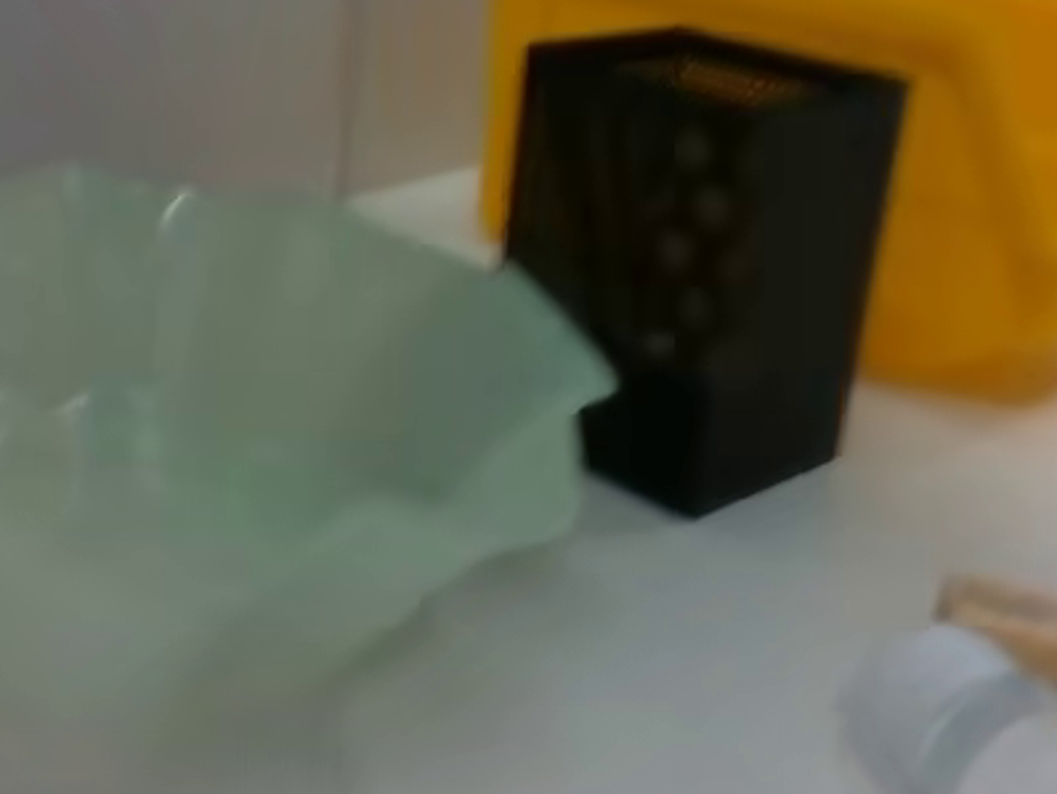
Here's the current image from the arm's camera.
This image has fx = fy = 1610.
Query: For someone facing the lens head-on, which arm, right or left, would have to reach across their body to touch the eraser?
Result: right
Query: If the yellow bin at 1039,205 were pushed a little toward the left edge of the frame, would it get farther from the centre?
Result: no
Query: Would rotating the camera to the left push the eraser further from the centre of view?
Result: yes
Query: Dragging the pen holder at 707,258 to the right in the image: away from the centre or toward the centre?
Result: away from the centre
